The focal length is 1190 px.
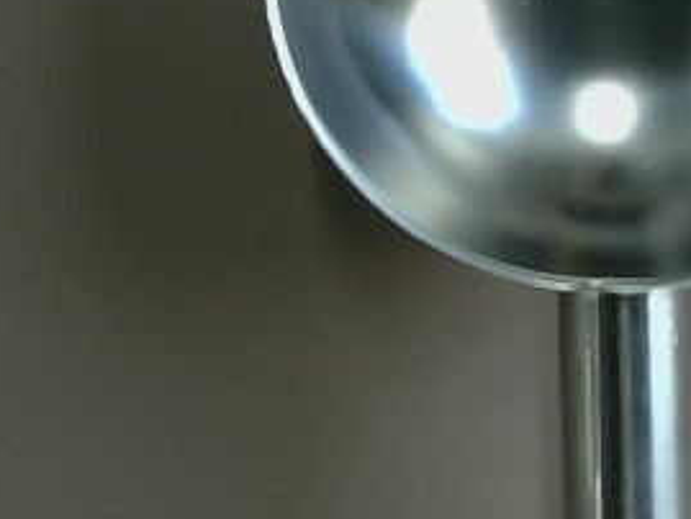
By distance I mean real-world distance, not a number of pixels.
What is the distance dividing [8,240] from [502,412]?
0.093 meters

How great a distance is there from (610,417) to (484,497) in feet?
0.096

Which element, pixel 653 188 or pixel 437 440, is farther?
pixel 437 440

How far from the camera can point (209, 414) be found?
0.224 metres

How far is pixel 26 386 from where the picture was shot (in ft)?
0.743

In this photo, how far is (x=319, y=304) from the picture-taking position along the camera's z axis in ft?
0.711

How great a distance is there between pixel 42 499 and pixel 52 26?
8.7 cm

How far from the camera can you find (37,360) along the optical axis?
0.225 meters

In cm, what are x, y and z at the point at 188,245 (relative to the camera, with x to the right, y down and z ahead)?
(-2.8, -0.3, 21.7)

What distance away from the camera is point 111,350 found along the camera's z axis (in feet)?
0.732

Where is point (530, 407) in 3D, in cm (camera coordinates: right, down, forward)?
(3.4, 2.7, 21.6)

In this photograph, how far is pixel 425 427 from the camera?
8.63 inches

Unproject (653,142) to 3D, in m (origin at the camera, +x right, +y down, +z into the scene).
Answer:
(0.046, -0.017, 0.173)

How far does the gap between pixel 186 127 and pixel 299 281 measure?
0.034 meters

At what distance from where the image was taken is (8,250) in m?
0.221

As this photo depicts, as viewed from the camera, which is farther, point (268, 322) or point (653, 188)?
point (268, 322)

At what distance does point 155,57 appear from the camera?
21.0 cm

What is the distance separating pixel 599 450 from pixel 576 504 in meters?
0.012

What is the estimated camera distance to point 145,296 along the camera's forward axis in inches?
8.67
